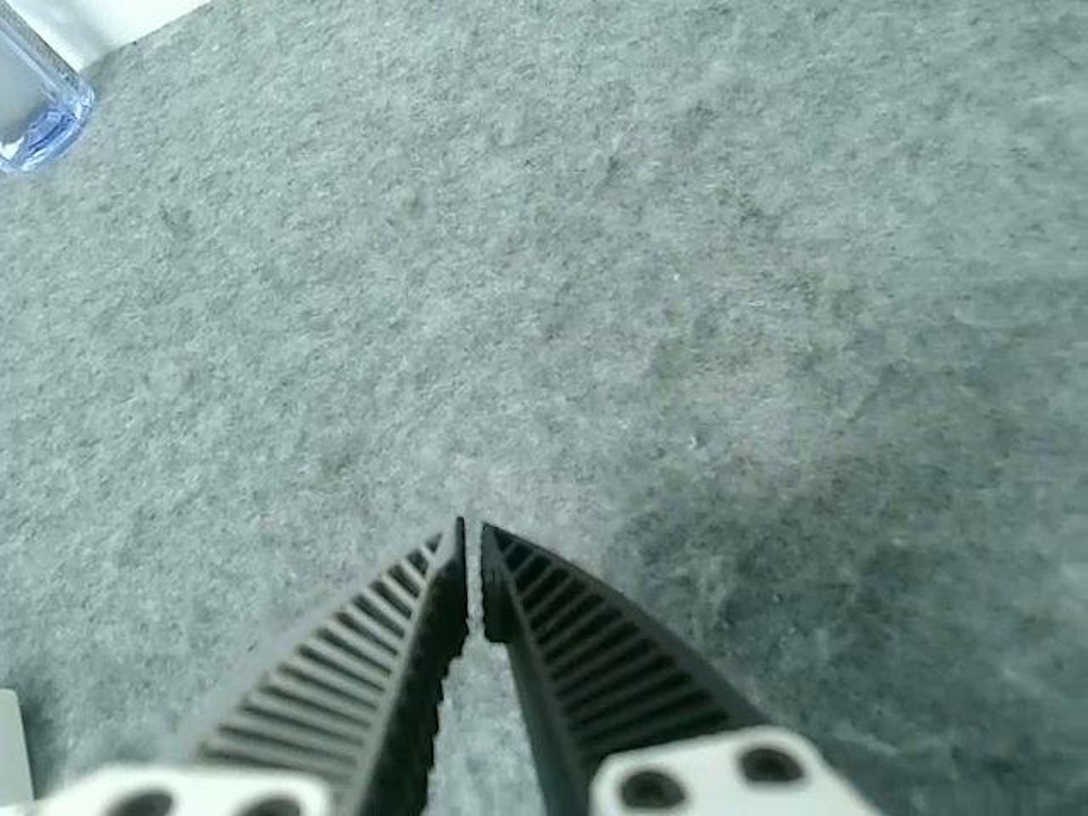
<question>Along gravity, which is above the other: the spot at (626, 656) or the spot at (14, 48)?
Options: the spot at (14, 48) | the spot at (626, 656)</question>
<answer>the spot at (626, 656)</answer>
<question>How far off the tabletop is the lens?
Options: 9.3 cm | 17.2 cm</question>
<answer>17.2 cm</answer>
